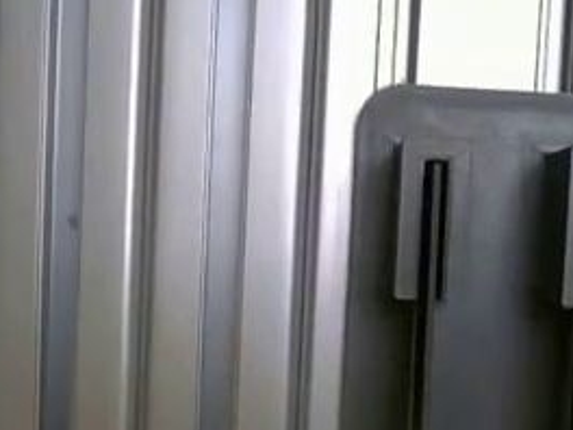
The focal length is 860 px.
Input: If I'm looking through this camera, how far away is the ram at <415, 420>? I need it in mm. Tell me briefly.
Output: It's roughly 203 mm from the lens.
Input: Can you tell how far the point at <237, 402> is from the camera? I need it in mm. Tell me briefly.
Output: Its depth is about 212 mm.
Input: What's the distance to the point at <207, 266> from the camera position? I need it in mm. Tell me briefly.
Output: Somewhere near 215 mm.
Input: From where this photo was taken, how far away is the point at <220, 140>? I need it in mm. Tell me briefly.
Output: 217 mm, roughly.
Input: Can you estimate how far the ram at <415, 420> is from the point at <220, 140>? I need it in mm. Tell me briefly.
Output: About 84 mm apart.
